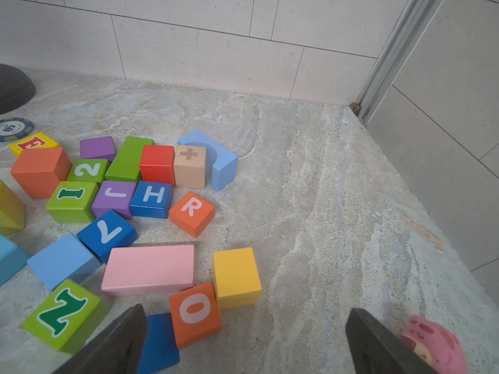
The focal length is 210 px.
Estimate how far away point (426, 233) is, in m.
0.240
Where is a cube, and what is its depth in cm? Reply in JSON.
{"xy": [64, 320], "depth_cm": 12.4}
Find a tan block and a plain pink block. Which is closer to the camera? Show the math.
Tan block: pixel (189, 157), depth ≈ 21.2 cm
Plain pink block: pixel (144, 269), depth ≈ 15.3 cm
Comparison: 15.3 < 21.2
Answer: plain pink block
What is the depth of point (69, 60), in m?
0.363
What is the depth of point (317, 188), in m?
0.258
